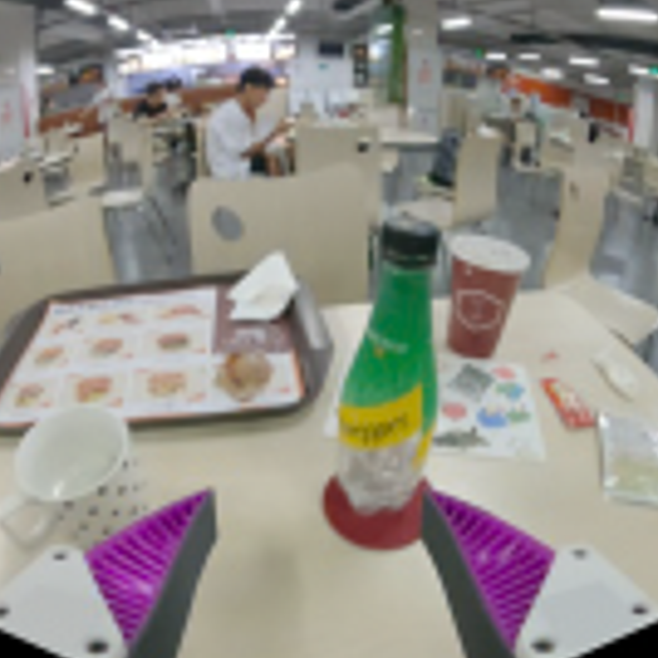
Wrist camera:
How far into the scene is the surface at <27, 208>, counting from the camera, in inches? 59.4 in
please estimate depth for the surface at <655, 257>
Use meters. 3.225 m
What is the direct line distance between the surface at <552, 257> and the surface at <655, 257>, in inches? 124.8 in
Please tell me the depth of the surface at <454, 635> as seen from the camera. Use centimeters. 21.5 cm
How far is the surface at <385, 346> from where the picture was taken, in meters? 0.228 m
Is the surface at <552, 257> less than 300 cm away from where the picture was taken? yes
